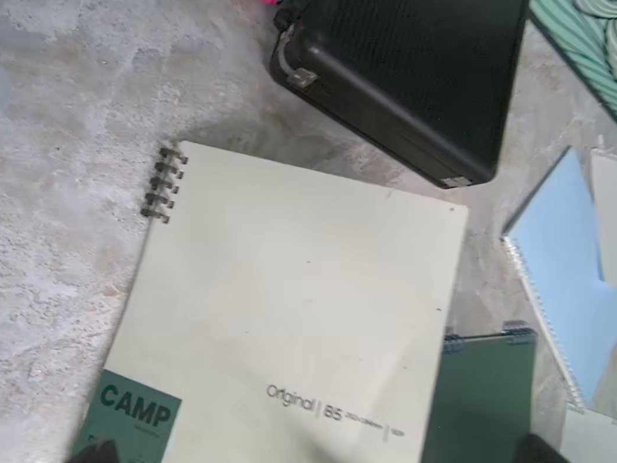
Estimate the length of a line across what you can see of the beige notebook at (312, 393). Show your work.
True size ≈ 18.7 cm
Edge pixels: (111, 348), (427, 419)
Size in pixels = √((427 − 111)² + (419 − 348)²) = 324 px
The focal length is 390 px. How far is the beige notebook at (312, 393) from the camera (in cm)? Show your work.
Depth = focal length × true size / size in pixels = 390 × 18.7 / 324 = 22.5 cm
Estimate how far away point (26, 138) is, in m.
0.227
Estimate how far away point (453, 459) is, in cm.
39.1
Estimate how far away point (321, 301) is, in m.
0.220
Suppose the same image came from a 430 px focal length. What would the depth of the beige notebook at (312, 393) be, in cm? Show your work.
Depth = focal length × true size / size in pixels = 430 × 18.7 / 324 = 24.8 cm
